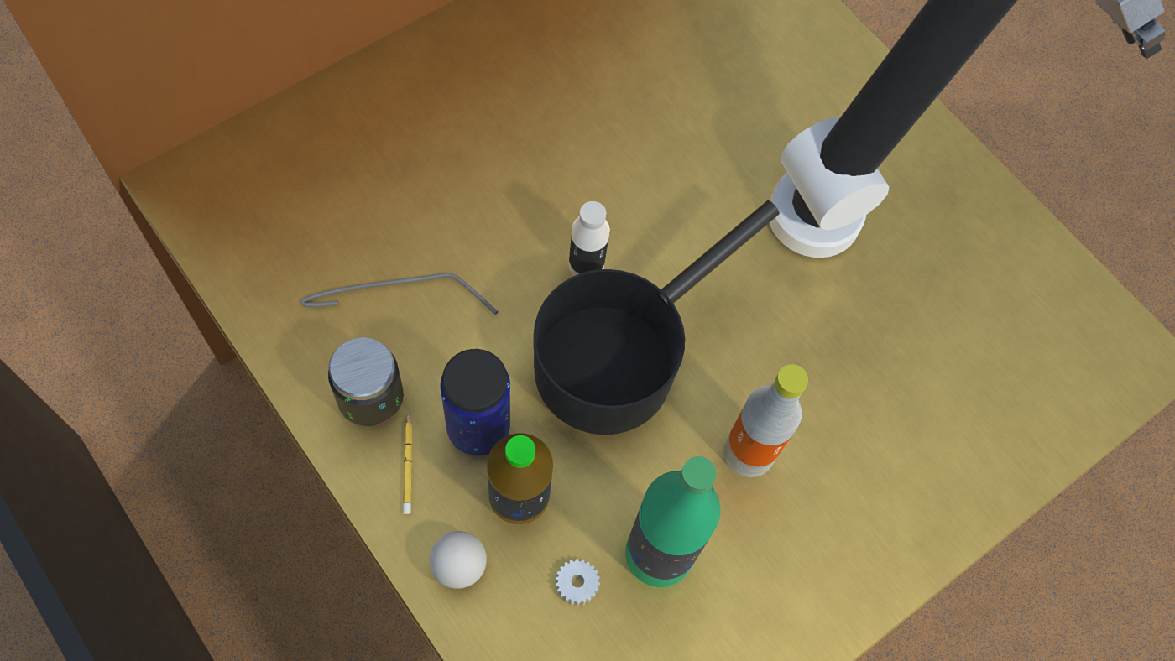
<question>Tell me the distance from the camera to the jar at (476, 401). Roughly is fine.</question>
<answer>About 1.2 m from the camera.</answer>
<question>Judging by depth only, is the surface at (279, 431) nearer to the viewer than the surface at (596, 427)? Answer yes or no.</question>
<answer>No</answer>
<question>1.9 m: is the surface at (26, 553) farther than that from the camera? Answer yes or no.</question>
<answer>No</answer>
<question>what depth is the surface at (351, 342) at
Roughly is fine.</question>
<answer>Roughly 1.3 m from the viewpoint.</answer>
<question>What is the depth value of the bottle at (766, 424)? Roughly is fine.</question>
<answer>Its depth is about 1.2 m.</answer>
<question>Could you estimate how far the surface at (607, 372) is from the camera? Roughly is fine.</question>
<answer>Roughly 1.4 m.</answer>
<question>How far is the jar at (476, 401) away from the bottle at (766, 424)? Roughly is fine.</question>
<answer>I get 0.3 m.</answer>
